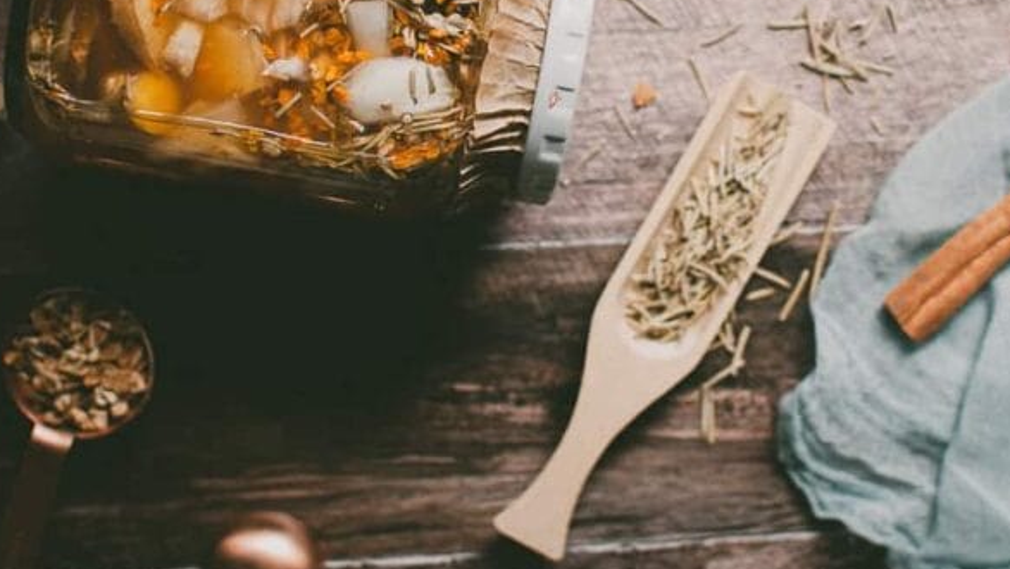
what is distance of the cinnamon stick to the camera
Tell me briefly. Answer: Looks like 0.523 meters.
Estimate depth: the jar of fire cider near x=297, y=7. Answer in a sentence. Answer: Its depth is about 0.454 meters.
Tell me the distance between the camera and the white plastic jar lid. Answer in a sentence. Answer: I'd say 0.459 meters.
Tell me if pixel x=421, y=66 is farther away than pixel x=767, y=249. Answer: No.
